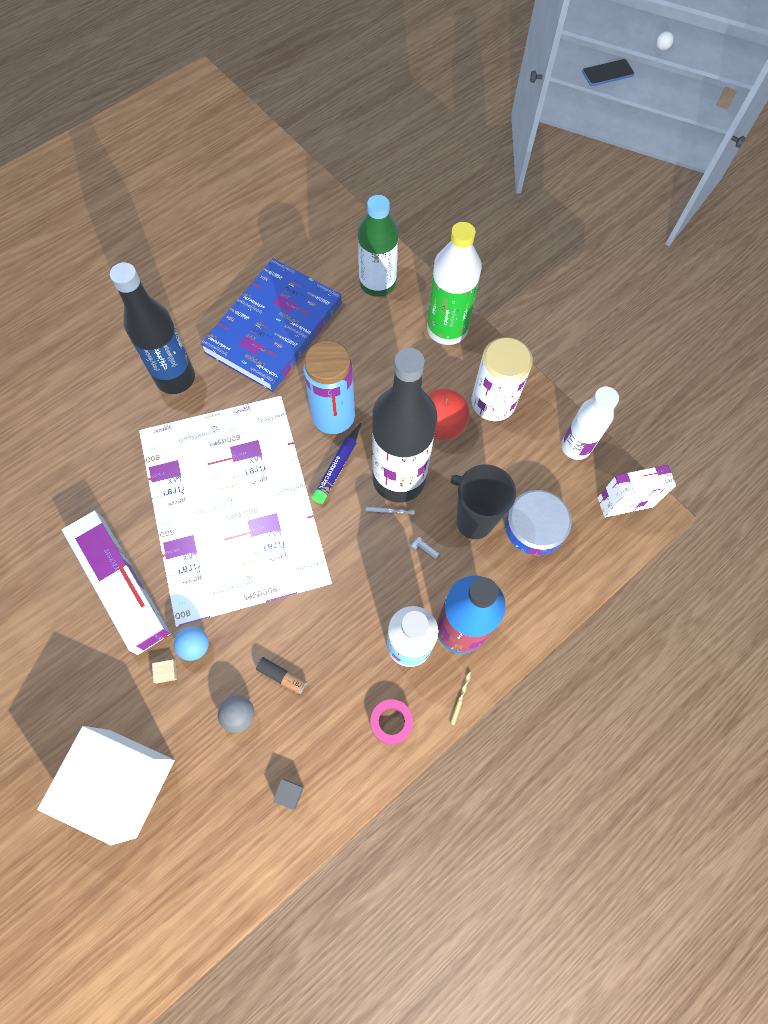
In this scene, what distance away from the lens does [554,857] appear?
1485mm

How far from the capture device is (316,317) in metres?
1.053

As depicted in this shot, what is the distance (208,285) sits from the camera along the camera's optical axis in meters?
1.098

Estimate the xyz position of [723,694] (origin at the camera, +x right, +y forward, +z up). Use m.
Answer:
(0.782, 1.608, -0.420)

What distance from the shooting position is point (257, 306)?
105.8 cm

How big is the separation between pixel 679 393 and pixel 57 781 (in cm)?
172.1

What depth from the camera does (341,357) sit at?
87.9 centimetres

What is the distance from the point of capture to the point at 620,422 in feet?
6.069

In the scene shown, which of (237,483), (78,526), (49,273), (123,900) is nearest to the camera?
(123,900)

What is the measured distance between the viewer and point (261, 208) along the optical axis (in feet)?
3.784

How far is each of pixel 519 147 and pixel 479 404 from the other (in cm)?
144.7

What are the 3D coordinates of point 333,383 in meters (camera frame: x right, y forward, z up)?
(-0.064, 0.881, 0.162)

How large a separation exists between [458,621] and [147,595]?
0.417m

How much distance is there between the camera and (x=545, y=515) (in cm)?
93.5

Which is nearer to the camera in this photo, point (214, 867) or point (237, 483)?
point (214, 867)

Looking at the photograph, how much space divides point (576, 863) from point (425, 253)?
162.3cm

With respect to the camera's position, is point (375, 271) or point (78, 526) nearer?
point (78, 526)
